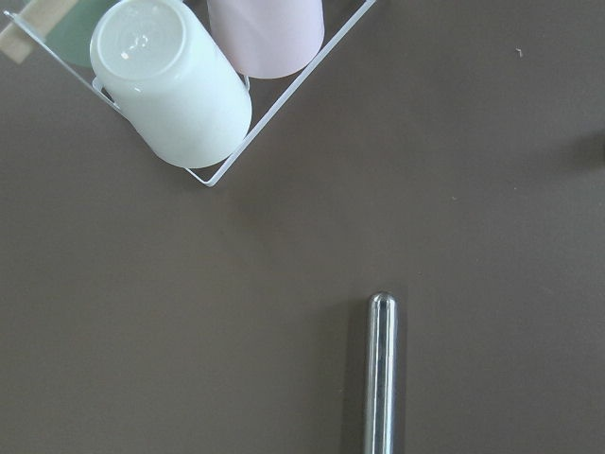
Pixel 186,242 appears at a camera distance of 36.7 centimeters.
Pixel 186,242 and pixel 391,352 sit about 18.8 centimeters from each other.
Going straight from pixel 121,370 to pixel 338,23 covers 34.4 centimeters.
